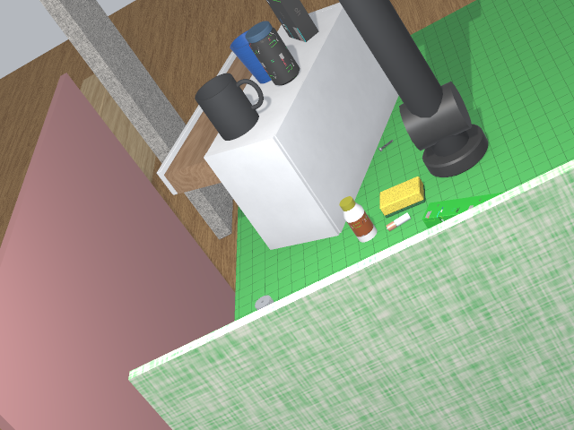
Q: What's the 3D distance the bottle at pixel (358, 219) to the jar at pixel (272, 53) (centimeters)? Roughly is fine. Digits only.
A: 39
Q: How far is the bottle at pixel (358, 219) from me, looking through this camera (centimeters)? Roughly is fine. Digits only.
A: 217
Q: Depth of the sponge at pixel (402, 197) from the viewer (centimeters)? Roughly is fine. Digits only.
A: 220
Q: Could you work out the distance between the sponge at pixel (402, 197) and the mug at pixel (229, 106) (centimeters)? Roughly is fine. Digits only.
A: 39
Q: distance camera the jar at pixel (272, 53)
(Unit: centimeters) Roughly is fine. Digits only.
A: 226
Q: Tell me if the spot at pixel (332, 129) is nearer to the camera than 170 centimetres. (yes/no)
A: No.
